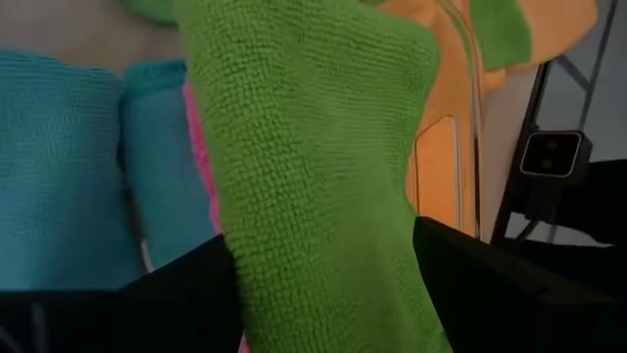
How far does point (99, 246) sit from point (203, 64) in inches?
3.81

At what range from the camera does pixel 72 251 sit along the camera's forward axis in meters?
0.123

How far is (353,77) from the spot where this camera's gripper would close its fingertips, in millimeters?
56

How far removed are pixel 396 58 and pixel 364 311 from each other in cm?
9.5

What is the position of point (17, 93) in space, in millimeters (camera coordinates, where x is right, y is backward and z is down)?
(-102, -107, -29)

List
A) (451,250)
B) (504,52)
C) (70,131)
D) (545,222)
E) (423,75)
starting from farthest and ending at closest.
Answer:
(545,222) → (504,52) → (423,75) → (70,131) → (451,250)

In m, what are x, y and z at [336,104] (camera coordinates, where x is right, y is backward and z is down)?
(0.007, -0.110, -0.026)

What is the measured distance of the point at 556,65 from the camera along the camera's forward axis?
34.8 centimetres

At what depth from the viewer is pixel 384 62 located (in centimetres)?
12.3

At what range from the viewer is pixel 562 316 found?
0.170ft

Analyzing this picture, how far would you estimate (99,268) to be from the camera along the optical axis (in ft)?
0.434

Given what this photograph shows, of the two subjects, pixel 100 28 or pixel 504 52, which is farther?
pixel 504 52

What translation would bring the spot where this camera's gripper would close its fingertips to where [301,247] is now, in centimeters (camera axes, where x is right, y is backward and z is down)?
(-1.4, 2.3, -0.1)

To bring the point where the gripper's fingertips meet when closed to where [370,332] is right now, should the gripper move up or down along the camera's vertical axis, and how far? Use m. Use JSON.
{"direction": "down", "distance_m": 0.030}

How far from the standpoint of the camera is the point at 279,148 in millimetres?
86

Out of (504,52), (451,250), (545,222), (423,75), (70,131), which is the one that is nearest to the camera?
(451,250)

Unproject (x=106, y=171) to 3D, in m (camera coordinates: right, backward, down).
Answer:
(-0.088, -0.132, -0.003)

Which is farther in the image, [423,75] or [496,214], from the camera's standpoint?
[496,214]

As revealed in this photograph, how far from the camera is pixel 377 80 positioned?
0.406 feet

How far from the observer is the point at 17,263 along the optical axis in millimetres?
112

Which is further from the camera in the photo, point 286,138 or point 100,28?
point 100,28

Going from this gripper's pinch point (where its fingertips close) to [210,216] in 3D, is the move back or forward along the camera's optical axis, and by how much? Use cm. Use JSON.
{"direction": "forward", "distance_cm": 5.0}

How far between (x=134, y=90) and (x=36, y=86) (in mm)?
36

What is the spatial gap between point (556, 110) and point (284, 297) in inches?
16.02

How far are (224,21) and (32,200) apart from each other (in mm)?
97

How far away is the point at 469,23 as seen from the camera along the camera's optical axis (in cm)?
24.1

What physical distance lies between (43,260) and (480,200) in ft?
1.052
